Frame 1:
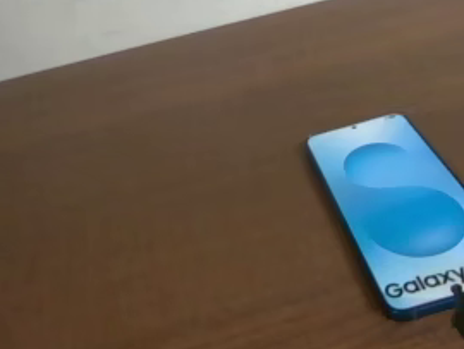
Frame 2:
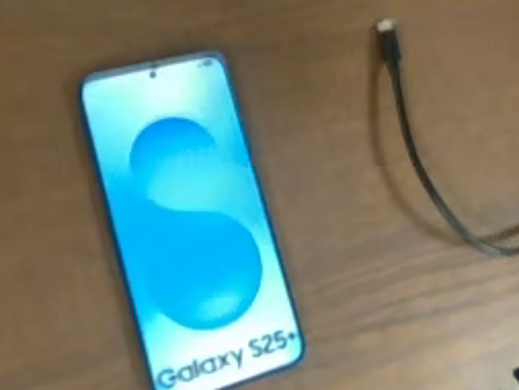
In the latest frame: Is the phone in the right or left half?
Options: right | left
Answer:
left
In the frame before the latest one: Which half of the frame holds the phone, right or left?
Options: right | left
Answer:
right
